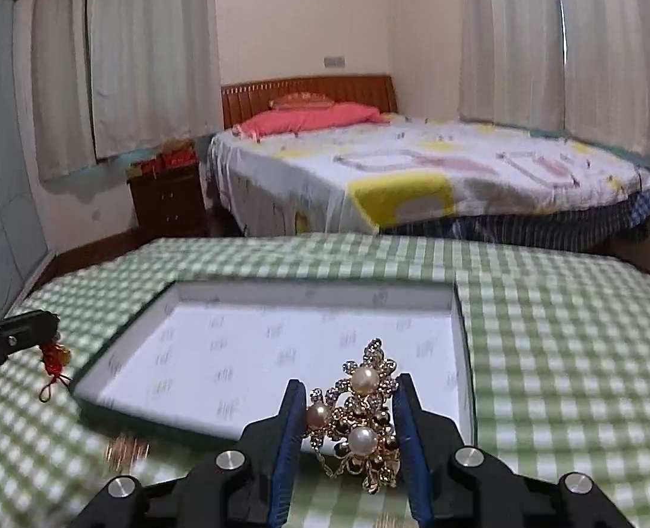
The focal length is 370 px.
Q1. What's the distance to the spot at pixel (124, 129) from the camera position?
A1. Roughly 2066 mm.

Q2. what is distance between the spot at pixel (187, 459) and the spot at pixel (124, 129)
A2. Roughly 2453 mm.

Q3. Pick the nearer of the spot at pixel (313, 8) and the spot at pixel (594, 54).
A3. The spot at pixel (594, 54).

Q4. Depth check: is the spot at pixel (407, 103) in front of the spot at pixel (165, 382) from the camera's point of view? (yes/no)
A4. No.

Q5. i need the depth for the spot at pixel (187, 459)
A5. Roughly 226 mm.

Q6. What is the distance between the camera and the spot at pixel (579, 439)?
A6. Roughly 197 mm.

